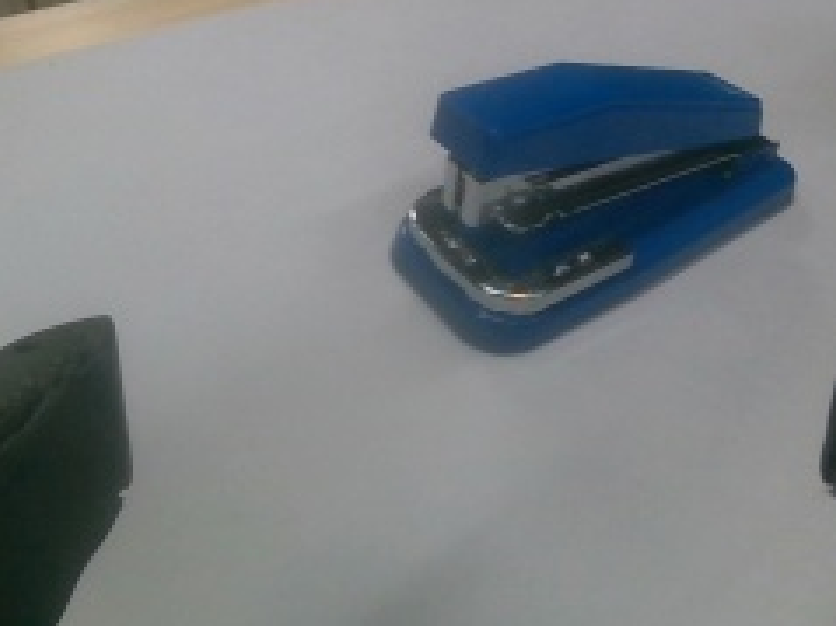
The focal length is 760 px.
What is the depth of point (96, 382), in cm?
8.3
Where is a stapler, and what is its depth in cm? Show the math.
Position in the image: (617, 166)
Edge pixels: (401, 267), (733, 88)
Span in the image = sqrt((733 - 401)^2 + (267 - 88)^2) = 377 px
True span ≈ 11.3 cm
Distance from the camera = focal length * true span / span in the image = 760 * 11.3 / 377 = 22.8 cm
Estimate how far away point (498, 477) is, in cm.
17.5
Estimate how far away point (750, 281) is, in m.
0.225
